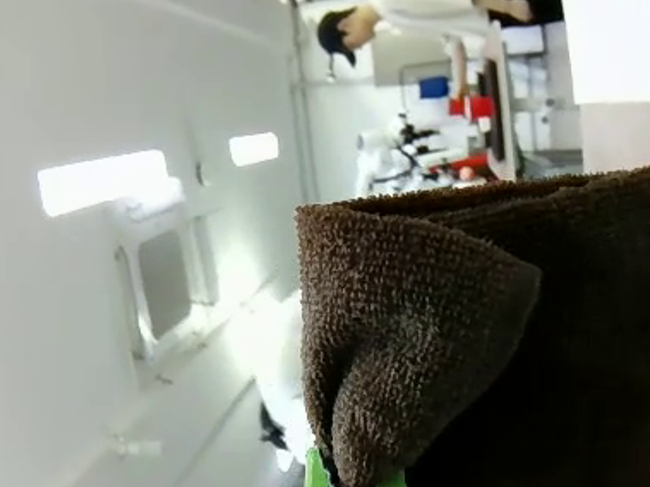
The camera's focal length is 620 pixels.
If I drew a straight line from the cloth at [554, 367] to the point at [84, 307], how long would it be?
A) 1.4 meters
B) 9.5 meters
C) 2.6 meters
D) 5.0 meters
C) 2.6 meters
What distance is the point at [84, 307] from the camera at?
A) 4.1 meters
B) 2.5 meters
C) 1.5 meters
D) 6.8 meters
B) 2.5 meters
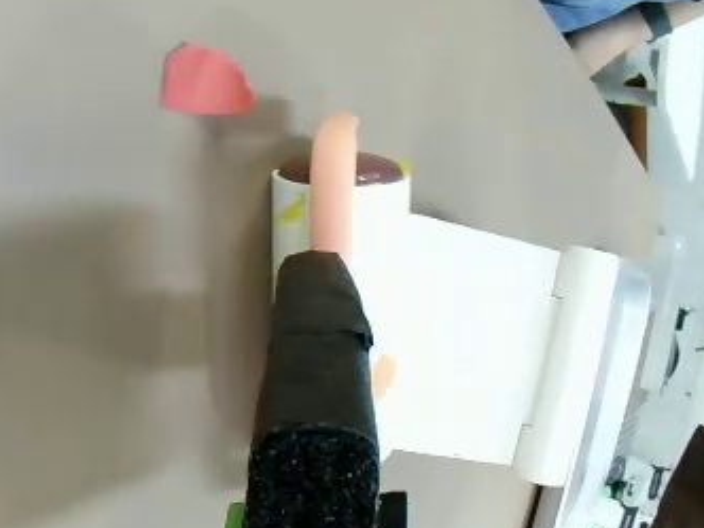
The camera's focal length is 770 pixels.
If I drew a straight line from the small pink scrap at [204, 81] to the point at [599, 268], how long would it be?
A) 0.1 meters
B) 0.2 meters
B) 0.2 meters
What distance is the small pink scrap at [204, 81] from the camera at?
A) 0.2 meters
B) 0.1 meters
A) 0.2 meters
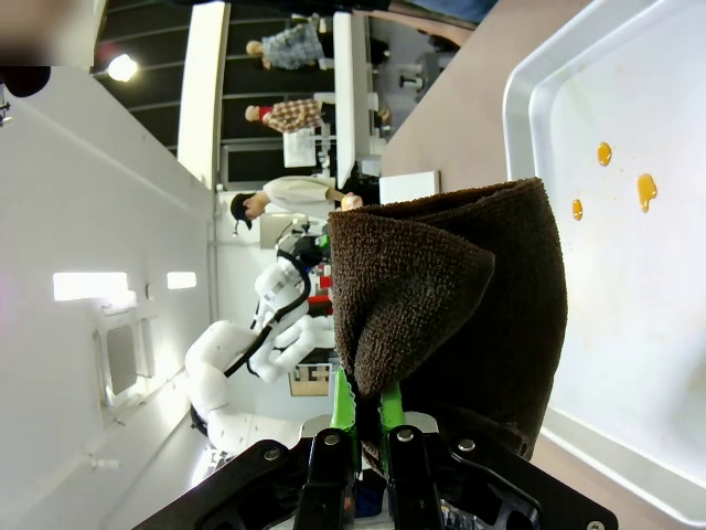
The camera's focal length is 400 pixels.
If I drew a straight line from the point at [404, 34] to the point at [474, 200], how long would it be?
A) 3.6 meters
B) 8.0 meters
A) 3.6 meters
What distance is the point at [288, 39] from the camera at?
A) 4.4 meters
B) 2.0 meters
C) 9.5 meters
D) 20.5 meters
A) 4.4 meters
